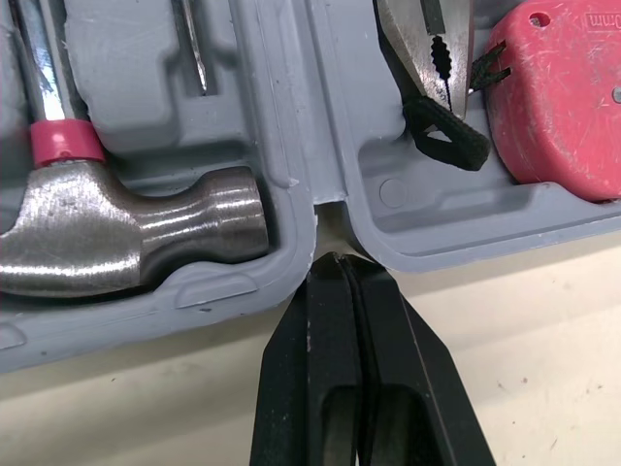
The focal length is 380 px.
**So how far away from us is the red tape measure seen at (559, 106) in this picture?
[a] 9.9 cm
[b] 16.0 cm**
a

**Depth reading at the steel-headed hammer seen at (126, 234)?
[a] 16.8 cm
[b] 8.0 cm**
b

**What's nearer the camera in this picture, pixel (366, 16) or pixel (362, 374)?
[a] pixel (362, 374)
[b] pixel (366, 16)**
a

